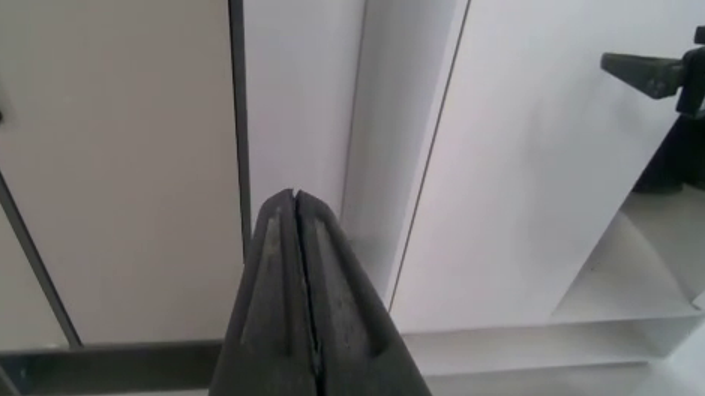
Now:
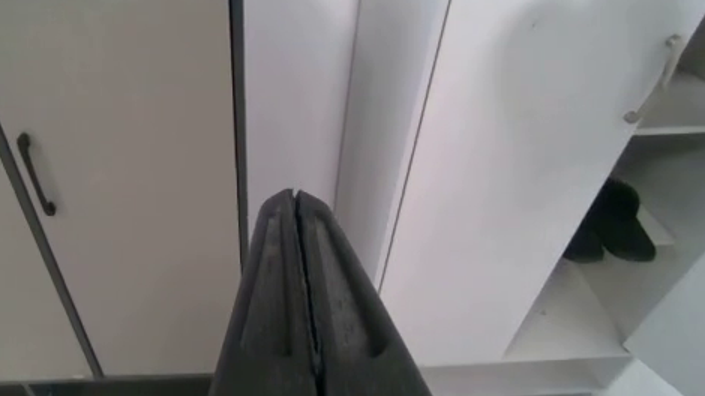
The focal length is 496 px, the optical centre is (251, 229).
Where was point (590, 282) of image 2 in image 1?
[648, 236]
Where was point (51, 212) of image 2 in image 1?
out of view
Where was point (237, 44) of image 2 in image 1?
out of view
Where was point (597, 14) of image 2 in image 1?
out of view
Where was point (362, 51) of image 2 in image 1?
out of view
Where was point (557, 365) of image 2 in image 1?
[608, 330]
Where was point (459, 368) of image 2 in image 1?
[495, 335]
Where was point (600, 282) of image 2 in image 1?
[659, 233]
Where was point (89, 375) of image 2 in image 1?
[64, 344]
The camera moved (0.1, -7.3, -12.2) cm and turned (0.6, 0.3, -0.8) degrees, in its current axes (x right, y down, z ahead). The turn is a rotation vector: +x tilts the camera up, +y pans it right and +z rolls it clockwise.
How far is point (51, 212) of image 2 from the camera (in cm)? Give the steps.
Match in image 1: out of view, so can't triangulate
Estimated depth ≈ 54.9 cm
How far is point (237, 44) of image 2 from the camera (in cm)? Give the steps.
Match in image 1: out of view, so can't triangulate
Estimated depth ≈ 43.0 cm
